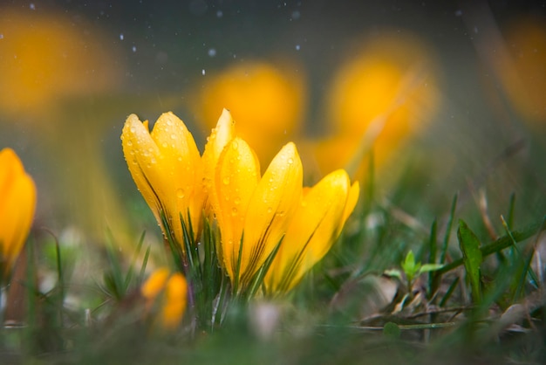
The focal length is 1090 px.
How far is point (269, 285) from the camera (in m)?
0.292
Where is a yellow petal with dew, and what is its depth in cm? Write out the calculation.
Location: (271, 210)
Edge pixels: (243, 284), (294, 144)
Span in the image = sqrt((294 - 243)^2 + (284 - 144)^2) = 149 px
Real span: about 3.7 cm
Distance from the camera = focal length * real span / span in the image = 1090 * 3.7 / 149 = 27.1 cm
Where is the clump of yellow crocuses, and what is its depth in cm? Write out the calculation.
Location: (238, 202)
Edge pixels: (121, 137), (329, 249)
Span in the image = sqrt((329 - 121)^2 + (249 - 137)^2) = 236 px
Real span: about 6.0 cm
Distance from the camera = focal length * real span / span in the image = 1090 * 6.0 / 236 = 27.7 cm
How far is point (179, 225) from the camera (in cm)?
28.1
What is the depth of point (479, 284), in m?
0.290
